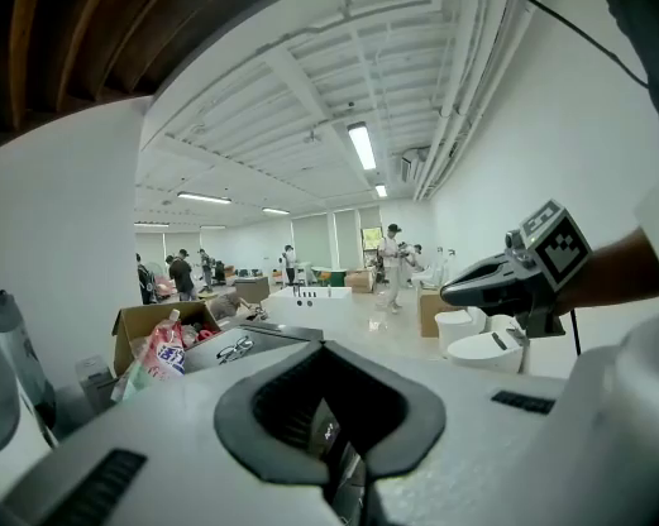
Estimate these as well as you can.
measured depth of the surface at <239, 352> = 0.56m.
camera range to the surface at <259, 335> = 0.69m.
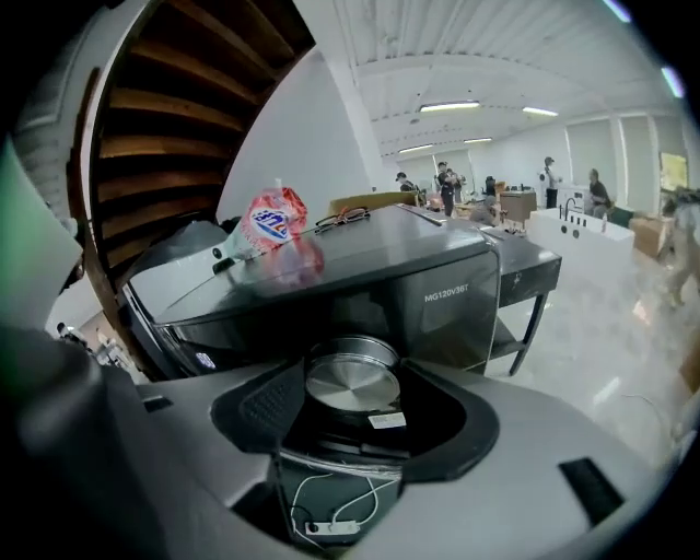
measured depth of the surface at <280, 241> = 0.47m.
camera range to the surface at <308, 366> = 0.09m.
